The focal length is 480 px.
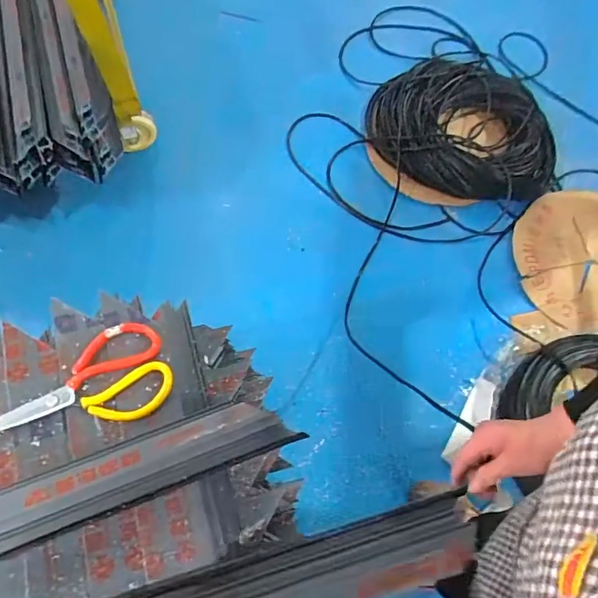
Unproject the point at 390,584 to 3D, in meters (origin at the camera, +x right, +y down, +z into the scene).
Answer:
(0.083, 0.256, 0.432)

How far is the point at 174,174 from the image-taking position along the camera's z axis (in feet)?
5.081

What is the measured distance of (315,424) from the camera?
1200 mm

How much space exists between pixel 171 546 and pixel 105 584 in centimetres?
7.0

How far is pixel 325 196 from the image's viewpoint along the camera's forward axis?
4.714ft

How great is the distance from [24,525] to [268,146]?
1.233m

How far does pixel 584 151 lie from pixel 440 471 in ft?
3.688

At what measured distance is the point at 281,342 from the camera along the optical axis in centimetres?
128.2

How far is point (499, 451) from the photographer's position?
19.60 inches

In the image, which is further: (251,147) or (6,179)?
(251,147)

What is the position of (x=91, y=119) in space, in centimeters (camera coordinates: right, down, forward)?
(-44.5, -38.3, 102.9)

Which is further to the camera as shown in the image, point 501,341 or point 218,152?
point 218,152

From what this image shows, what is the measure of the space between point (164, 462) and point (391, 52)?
1.654 metres

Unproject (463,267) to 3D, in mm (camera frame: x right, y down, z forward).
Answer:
(482, -93, 1405)

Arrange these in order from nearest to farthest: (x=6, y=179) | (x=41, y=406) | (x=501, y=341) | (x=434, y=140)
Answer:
(x=41, y=406) < (x=6, y=179) < (x=501, y=341) < (x=434, y=140)

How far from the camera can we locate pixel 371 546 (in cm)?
48.2

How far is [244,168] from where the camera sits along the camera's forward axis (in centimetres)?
153.1

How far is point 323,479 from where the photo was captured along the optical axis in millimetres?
1153

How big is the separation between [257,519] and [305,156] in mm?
1143

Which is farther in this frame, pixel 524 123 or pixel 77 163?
pixel 524 123

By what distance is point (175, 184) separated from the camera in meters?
1.565

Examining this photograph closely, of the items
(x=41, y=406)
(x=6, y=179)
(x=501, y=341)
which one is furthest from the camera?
(x=501, y=341)

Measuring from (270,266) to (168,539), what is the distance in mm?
929
